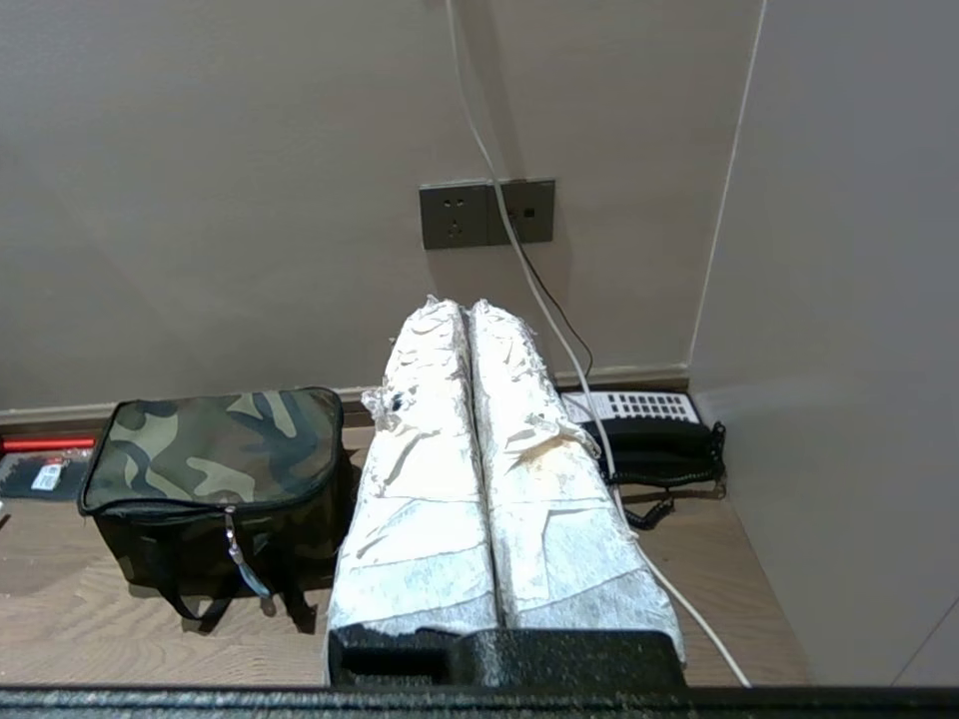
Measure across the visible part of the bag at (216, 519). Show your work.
Real size: about 29.1 cm
Edge pixels: (214, 623), (219, 397)
Size in pixels = sqrt((219 - 214)^2 + (623 - 397)^2) = 226 px
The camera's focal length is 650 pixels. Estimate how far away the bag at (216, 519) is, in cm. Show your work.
Distance = focal length * real size / size in pixels = 650 * 29.1 / 226 = 83.7 cm
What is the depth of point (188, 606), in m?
0.838
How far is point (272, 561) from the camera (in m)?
0.801
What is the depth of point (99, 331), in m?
0.964
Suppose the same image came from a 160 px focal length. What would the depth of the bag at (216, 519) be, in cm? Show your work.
Distance = focal length * real size / size in pixels = 160 * 29.1 / 226 = 20.6 cm
